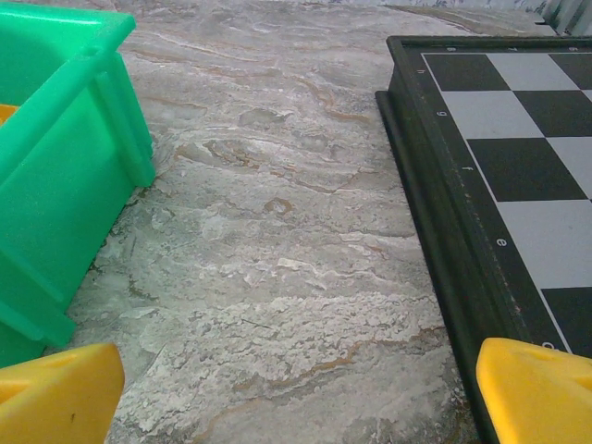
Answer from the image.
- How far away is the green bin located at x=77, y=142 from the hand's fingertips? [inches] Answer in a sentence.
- The fingertips are 5 inches from the green bin.
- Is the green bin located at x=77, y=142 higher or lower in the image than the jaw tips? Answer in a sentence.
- The green bin located at x=77, y=142 is higher in the image.
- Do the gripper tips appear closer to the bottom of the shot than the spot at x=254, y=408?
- No.
